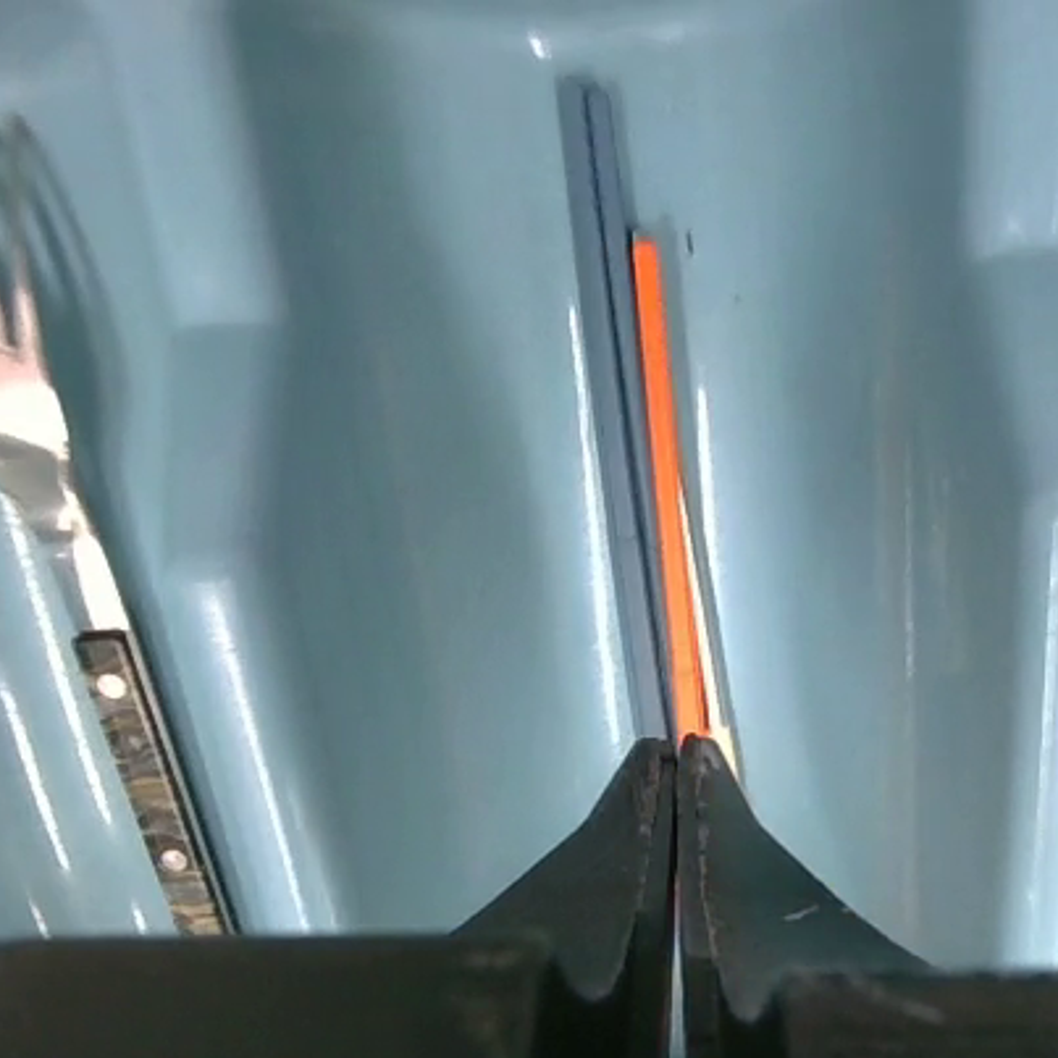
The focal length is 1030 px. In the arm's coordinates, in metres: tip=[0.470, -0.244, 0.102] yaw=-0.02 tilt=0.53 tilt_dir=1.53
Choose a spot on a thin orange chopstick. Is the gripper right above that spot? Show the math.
Thin orange chopstick: at (647, 261)
Where the gripper would land: (676, 608)
Error right in the image ≈ -0.005 m
Error up in the image ≈ 0.069 m
Image right, in the arm's axes = (cos(yaw), sin(yaw)) = (cos(-0.02), sin(-0.02)) = (1.000, -0.020)
Image up, in the arm's axes = (-sin(yaw), cos(yaw)) = (0.020, 1.000)
Move = error right · image right + error up · image up = -0.005 · (1.000, -0.020) + 0.069 · (0.020, 1.000) = (-0.004, 0.069) m
Goal = tip + move = (0.470, -0.244) + (-0.004, 0.069) = (0.466, -0.175) m
Distance to move = √((-0.004)² + 0.069²) = 0.069 m
Lined up (within 0.02 m)? 0.069 ≥ 0.02, so no
